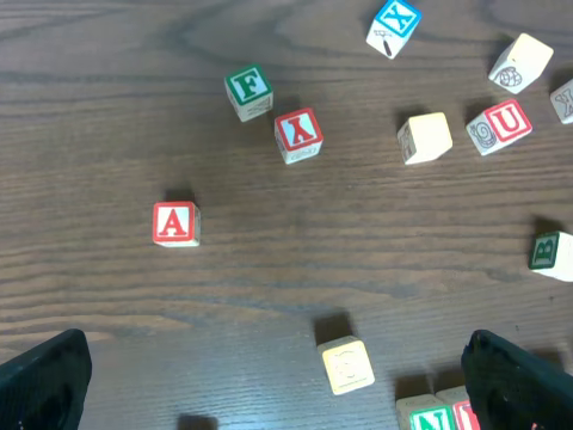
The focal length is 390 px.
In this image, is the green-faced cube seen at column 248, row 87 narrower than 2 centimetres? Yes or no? no
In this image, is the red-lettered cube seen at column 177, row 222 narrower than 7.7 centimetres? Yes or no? yes
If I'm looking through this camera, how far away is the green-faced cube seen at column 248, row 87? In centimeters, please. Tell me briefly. Depth: 30.8 centimetres.
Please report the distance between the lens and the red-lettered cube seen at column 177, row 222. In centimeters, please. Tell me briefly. Close to 28.7 centimetres.
